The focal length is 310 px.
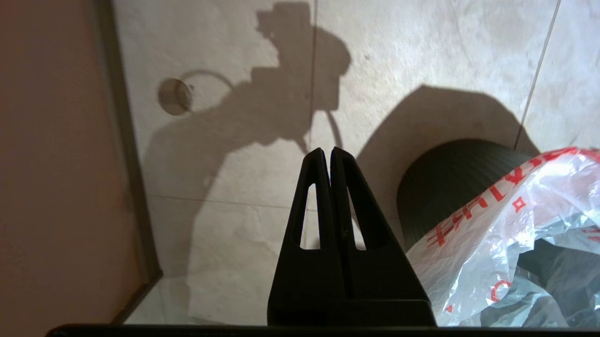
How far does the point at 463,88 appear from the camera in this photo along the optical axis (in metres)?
0.440

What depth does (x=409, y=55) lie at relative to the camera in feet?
1.440

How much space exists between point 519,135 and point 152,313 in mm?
801

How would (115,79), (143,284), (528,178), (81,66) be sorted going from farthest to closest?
(143,284) > (115,79) > (81,66) > (528,178)

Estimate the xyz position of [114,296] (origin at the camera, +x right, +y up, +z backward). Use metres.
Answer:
(-0.304, -0.210, -0.506)

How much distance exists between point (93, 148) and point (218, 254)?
29.2 cm

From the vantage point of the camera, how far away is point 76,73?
405 mm

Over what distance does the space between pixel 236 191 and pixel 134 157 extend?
0.609ft

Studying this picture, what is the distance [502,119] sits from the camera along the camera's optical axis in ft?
1.459

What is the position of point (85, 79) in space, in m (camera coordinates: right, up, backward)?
(-0.292, 0.130, -0.419)

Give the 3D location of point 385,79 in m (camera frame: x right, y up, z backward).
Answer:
(0.134, 0.141, -0.453)

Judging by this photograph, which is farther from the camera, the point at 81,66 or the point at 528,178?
the point at 81,66

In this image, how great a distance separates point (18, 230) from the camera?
0.343 m

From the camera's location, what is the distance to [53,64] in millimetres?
373

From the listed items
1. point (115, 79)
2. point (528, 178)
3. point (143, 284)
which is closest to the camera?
point (528, 178)

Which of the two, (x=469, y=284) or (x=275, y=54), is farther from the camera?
(x=275, y=54)

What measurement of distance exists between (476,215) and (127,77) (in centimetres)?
52.9

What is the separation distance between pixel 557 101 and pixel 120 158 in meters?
0.671

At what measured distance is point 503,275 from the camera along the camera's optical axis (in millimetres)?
206

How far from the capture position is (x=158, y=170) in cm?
54.7

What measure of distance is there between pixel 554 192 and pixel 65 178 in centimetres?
51.8

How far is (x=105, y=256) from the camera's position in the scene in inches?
18.78

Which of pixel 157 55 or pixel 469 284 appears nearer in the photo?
pixel 469 284
